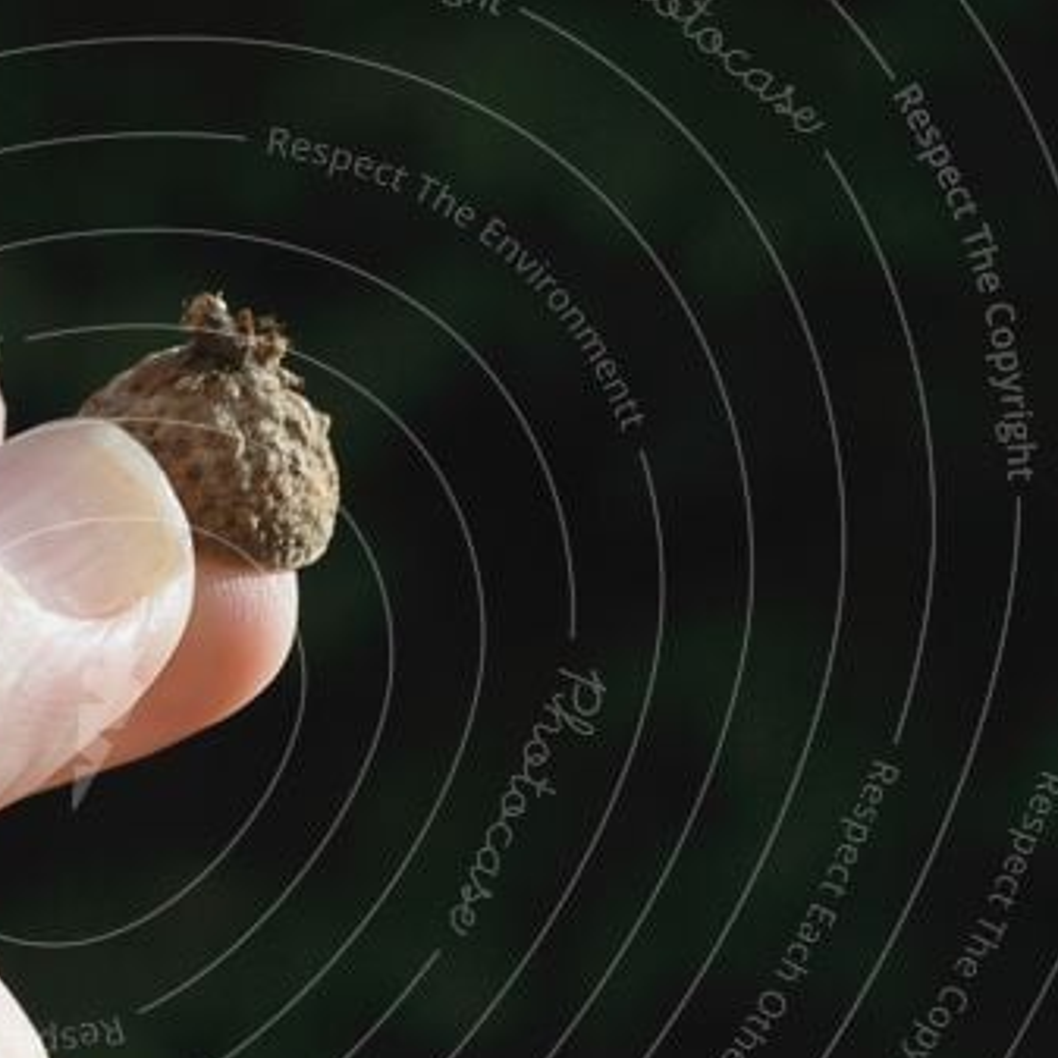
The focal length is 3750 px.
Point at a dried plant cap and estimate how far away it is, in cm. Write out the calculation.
Pixel: (233, 434)
Endpoints: (183, 309), (312, 560)
Apparent span = √((312 - 183)² + (560 - 309)²) = 282 px
Actual span ≈ 1.7 cm
Depth = focal length × actual span / apparent span = 3750 × 1.7 / 282 = 22.6 cm
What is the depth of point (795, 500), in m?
0.248
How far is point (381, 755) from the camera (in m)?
0.254
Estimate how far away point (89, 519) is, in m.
0.213
